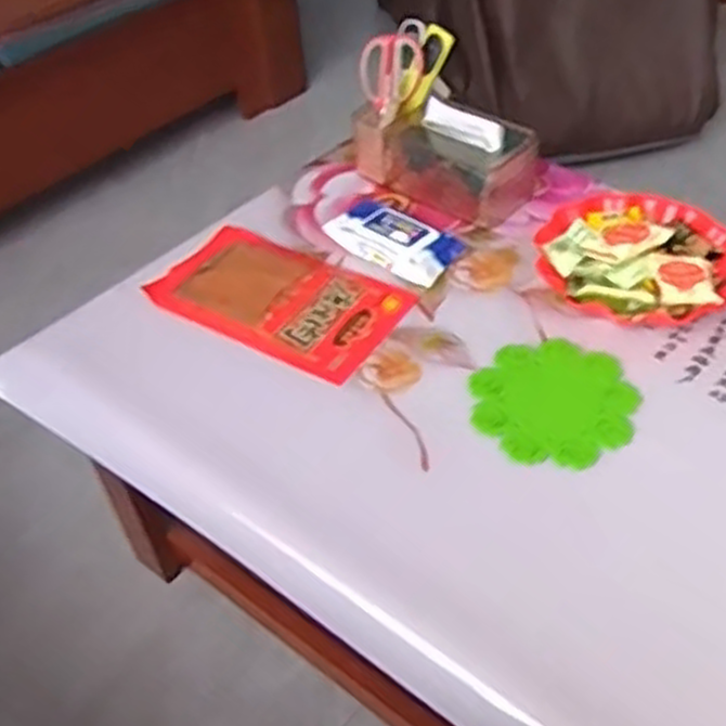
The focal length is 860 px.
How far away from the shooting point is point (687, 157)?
74.63 inches

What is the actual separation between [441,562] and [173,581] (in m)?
0.55

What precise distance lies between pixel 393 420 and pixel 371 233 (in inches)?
11.01

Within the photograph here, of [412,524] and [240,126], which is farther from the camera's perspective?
[240,126]

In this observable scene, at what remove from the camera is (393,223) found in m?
1.04

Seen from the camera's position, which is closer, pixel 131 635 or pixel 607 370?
pixel 607 370

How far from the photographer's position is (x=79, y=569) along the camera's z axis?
1.26 m

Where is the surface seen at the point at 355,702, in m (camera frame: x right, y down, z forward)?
(-0.007, 0.431, 1.077)

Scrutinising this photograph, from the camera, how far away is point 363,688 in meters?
1.08

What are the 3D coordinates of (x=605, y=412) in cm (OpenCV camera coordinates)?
(24.5, 5.1, 84.9)

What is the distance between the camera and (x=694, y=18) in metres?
1.76

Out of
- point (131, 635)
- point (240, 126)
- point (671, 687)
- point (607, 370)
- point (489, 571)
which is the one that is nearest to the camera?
point (671, 687)

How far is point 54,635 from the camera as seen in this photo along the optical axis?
125.2 centimetres

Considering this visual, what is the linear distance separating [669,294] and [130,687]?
874 millimetres

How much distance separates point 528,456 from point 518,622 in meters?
0.16

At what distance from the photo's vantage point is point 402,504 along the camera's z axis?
822 millimetres

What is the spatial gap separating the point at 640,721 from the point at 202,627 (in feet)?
2.16

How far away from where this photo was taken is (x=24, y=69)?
5.385 ft

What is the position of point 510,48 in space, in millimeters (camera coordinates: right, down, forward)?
(315, -661, 1817)

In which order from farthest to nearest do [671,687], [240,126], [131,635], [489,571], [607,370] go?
1. [240,126]
2. [131,635]
3. [607,370]
4. [489,571]
5. [671,687]

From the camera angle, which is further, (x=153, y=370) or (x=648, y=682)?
(x=153, y=370)

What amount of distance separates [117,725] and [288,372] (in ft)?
1.92

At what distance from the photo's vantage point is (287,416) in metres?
0.91
